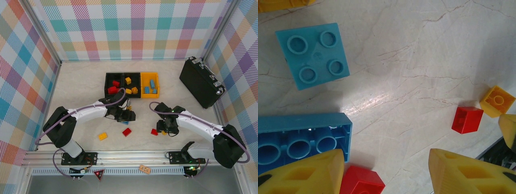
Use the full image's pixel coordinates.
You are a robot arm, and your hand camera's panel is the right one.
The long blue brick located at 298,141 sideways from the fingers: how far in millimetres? left by 56
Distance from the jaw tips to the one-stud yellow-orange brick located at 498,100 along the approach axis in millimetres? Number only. 137
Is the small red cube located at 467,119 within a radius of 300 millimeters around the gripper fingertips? Yes.
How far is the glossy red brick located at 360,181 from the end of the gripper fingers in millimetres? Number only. 50
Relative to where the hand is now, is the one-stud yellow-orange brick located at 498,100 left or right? right
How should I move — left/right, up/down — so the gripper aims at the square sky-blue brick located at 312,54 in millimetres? left by 40, up by 55
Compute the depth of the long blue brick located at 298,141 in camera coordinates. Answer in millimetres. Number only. 100
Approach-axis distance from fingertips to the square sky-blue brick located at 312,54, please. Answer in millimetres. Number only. 20
